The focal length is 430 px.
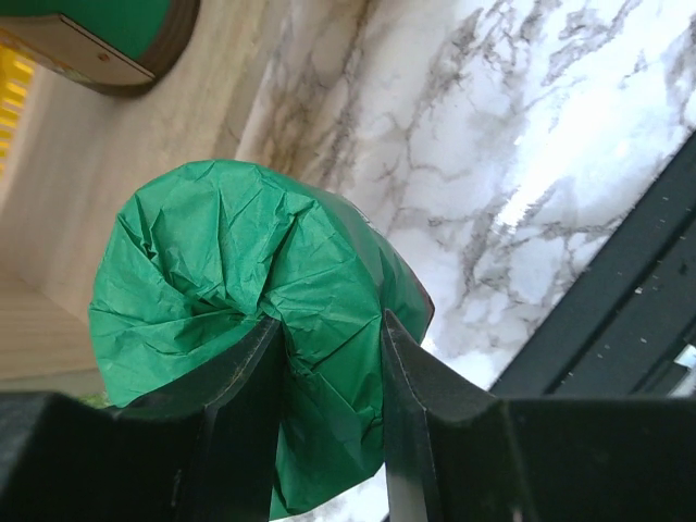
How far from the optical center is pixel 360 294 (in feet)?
0.406

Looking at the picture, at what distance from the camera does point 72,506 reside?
1.60 inches

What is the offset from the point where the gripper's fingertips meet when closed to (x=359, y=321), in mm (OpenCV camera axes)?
(9, -3, -25)

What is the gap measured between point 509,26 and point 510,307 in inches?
9.89

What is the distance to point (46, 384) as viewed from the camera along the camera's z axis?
0.188m

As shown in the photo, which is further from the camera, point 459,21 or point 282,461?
point 459,21

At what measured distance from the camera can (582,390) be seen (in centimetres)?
32.9

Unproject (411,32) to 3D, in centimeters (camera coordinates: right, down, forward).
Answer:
(6.0, -23.2, 41.9)

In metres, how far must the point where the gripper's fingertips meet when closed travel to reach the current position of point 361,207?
0.286

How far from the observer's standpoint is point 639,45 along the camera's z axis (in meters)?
0.334

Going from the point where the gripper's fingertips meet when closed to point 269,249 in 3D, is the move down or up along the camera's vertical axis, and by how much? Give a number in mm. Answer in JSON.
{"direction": "up", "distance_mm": 24}

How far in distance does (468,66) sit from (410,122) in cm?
7.1

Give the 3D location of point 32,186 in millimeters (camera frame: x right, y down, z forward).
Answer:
(-223, -56, 294)

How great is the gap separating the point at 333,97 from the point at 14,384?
0.377 m

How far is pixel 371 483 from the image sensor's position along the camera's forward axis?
0.393 meters

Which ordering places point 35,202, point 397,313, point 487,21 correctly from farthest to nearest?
1. point 487,21
2. point 35,202
3. point 397,313

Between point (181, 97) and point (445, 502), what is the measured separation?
0.817ft

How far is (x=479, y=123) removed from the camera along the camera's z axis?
383 mm

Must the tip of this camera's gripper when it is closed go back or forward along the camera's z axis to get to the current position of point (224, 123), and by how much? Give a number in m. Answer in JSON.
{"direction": "forward", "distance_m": 0.076}

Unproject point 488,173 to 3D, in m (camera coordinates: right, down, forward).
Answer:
(0.122, -0.082, 0.375)

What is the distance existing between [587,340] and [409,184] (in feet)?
0.664

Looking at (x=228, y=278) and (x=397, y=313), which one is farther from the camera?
(x=397, y=313)

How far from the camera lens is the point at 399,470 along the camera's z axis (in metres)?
0.083

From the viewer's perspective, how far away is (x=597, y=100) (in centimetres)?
34.4

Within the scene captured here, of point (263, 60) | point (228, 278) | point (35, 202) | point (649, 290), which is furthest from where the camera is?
point (649, 290)

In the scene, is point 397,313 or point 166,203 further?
point 397,313

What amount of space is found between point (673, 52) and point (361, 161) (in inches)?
10.48
